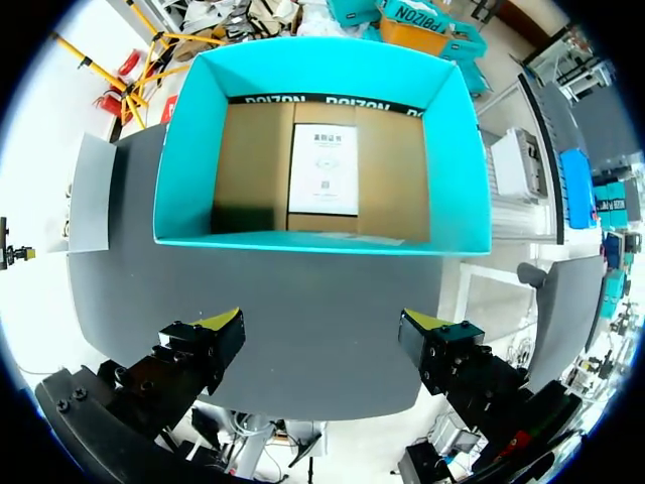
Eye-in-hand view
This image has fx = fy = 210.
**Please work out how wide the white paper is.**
111 mm.

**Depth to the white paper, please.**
345 mm.

